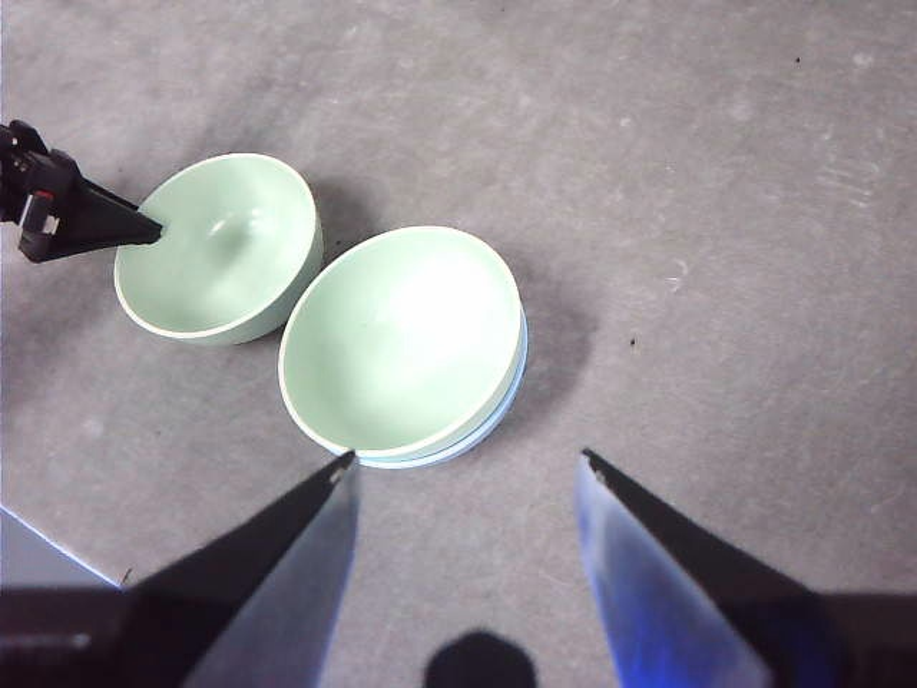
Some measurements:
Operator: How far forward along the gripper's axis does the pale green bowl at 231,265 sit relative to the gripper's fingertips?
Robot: 33.9cm from the fingertips.
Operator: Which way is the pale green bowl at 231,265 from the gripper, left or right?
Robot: It's left for the pale green bowl at 231,265.
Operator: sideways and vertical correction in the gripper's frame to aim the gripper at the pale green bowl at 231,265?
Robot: The gripper should go 17.0cm to the left and 4.5cm down.
